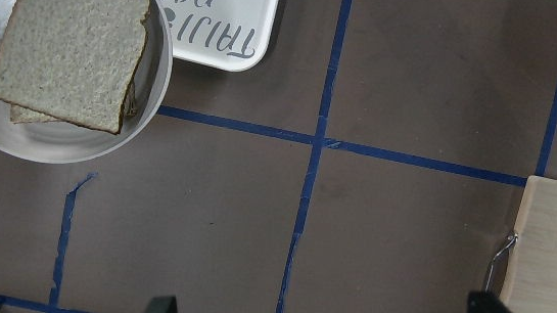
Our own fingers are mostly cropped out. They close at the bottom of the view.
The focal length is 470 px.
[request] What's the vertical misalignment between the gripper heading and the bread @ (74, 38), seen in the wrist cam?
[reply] 11.3 cm up.
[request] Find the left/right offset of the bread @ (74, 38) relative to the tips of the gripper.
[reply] 18.0 cm to the left.
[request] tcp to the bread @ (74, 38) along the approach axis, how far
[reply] 22.9 cm.
